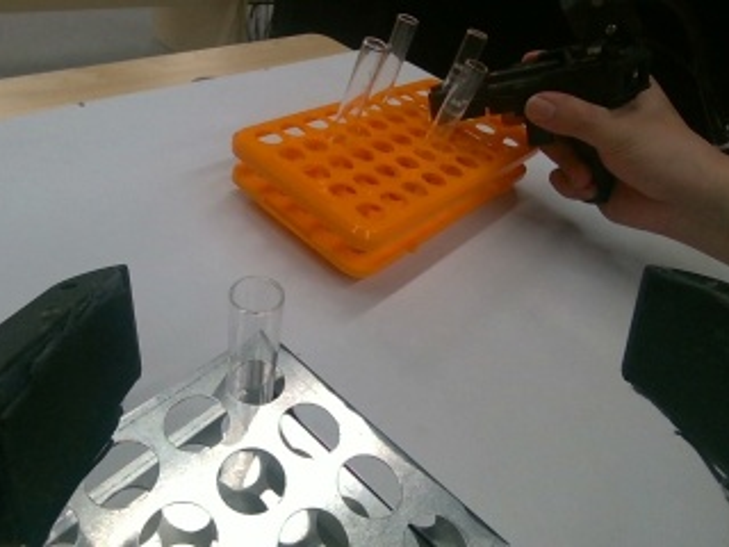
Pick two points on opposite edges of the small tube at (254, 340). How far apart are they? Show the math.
Real size ≈ 1.5 cm
Edge pixels: (229, 338), (279, 342)
Size in the image = sqrt((279 - 229)^2 + (342 - 338)^2) = 50 px
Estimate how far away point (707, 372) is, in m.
0.076
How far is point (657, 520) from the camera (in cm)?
23.6
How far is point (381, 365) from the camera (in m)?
0.270
